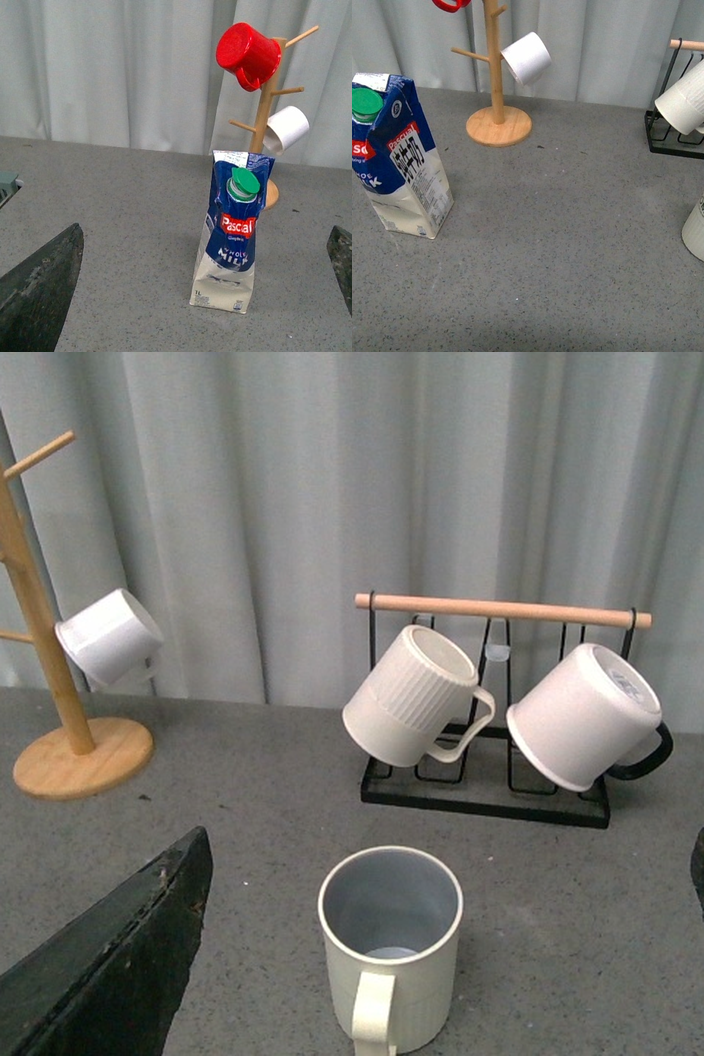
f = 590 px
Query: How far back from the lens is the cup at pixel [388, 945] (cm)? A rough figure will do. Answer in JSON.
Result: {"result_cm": 40}
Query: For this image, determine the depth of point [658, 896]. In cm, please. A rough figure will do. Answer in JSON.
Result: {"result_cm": 43}
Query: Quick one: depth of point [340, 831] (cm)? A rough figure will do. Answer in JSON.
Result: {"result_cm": 51}
